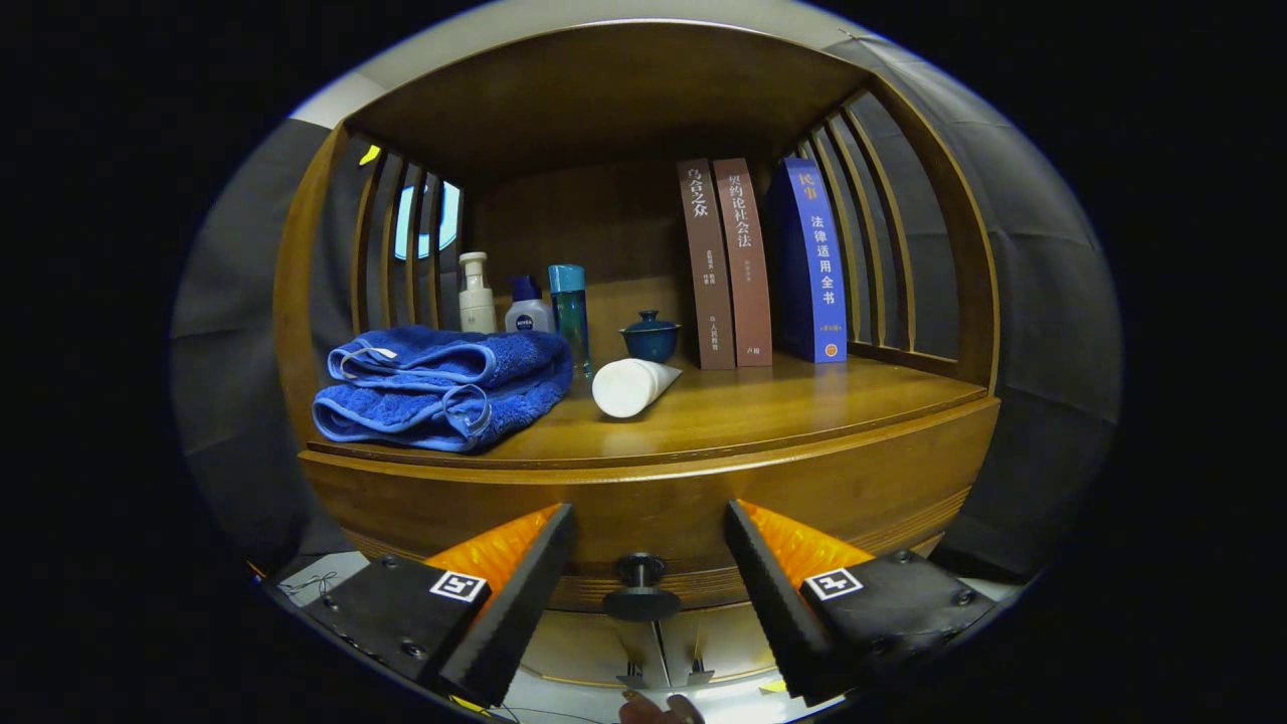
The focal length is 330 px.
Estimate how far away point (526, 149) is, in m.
0.331
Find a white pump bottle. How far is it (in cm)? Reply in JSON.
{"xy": [476, 295], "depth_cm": 33.9}
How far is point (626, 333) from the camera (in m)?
0.369
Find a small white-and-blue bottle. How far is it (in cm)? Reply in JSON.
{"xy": [526, 307], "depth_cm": 36.5}
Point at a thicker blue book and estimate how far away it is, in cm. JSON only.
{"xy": [812, 263], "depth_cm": 28.9}
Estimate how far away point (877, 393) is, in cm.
19.3
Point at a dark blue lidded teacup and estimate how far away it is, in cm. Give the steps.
Pixel: (651, 337)
Edge pixels: (622, 329), (677, 340)
Span in the image = √((677 - 622)² + (340 - 329)²) = 56 px
Actual span ≈ 6.5 cm
Depth = focal length · actual span / span in the image = 330 · 6.5 / 56 = 38.3 cm
